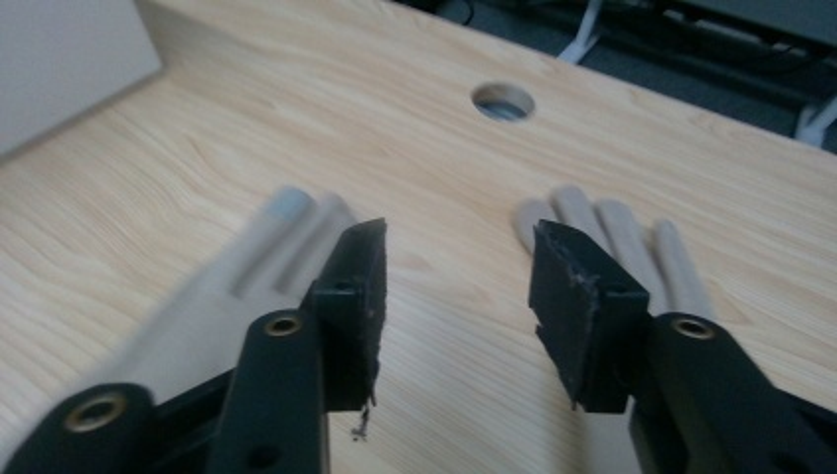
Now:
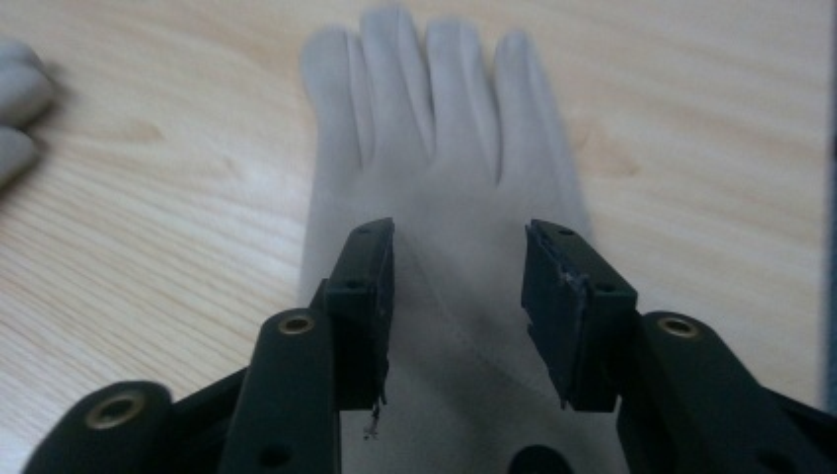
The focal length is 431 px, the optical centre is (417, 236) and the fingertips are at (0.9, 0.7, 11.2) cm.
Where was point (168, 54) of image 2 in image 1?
[418, 203]
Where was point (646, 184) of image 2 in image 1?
[757, 332]
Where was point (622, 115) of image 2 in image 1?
[733, 280]
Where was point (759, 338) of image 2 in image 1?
out of view
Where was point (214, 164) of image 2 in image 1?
[469, 290]
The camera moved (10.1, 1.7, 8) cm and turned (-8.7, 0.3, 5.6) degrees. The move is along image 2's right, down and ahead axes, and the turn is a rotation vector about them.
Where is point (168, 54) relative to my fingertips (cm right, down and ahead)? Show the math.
Same point in image 1: (418, 203)
Lens distortion: small
Corrected for the turn = (418, 203) rotated by (8.7, -0.3, -5.6) degrees = (409, 136)
Disparity in x = 409 - 168 = 241 px
Pixels from centre = 409 - 417 = -8 px
Depth = (focal length * move right - pixels from centre * move ahead) / disparity = (431 * 10.1 - (-8) * 8) / 241 = (4353.1 - (-64)) / 241 = 4417.1 / 241 = 18.3 cm
Right of the camera = (x - centre x) * depth / focal length = (168 - 417) * 18.3 / 431 = -10.6 cm
Down from the camera = (y - centre y) * depth / focal length = (54 - 236) * 18.3 / 431 = -7.7 cm
From the fingertips = (right, down, depth) - fingertips = (-10.6, -7.7, 18.3) - (0.9, 0.7, 11.2) = (-11.5, -8.4, 7.1) cm
Is that point where the fingertips would close? no
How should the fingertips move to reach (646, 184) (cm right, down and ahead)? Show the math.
Same point in image 1: (757, 332)
Lens distortion: small
Corrected for the turn = (757, 332) rotated by (8.7, -0.3, -5.6) degrees = (752, 232)
Disparity in x = 752 - 646 = 106 px
Pixels from centre = 752 - 417 = 335 px
Depth = (focal length * move right - pixels from centre * move ahead) / disparity = (431 * 10.1 - 335 * 8) / 106 = (4353.1 - 2680) / 106 = 1673.1 / 106 = 15.8 cm
Right of the camera = (x - centre x) * depth / focal length = (646 - 417) * 15.8 / 431 = 8.4 cm
Down from the camera = (y - centre y) * depth / focal length = (184 - 236) * 15.8 / 431 = -1.9 cm
From the fingertips = (right, down, depth) - fingertips = (8.4, -1.9, 15.8) - (0.9, 0.7, 11.2) = (7.5, -2.6, 4.6) cm
Is that point where the fingertips would close? no
